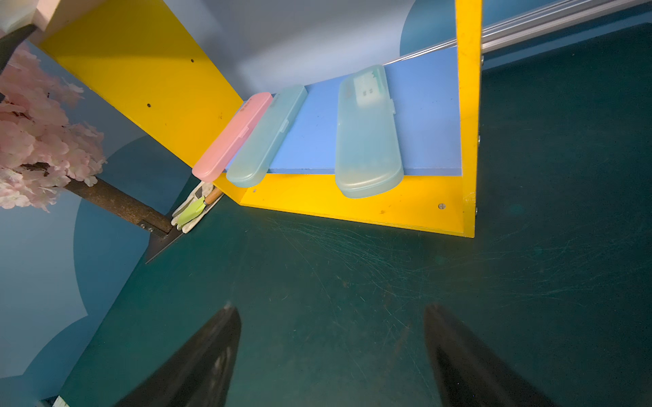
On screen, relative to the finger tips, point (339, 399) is lower.
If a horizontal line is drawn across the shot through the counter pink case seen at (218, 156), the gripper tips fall below it.
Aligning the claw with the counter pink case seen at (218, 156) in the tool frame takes 21.1 cm to the left and 5.0 cm down.
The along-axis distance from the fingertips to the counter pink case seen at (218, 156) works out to 34.8 cm.
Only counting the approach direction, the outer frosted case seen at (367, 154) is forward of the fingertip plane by 19.1 cm.
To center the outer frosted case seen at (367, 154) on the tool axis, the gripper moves 4.1 cm to the right and 0.5 cm up.
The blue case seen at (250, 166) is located 30.6 cm from the end effector's fingertips.
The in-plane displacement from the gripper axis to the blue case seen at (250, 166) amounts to 12.8 cm to the left and 4.0 cm down.
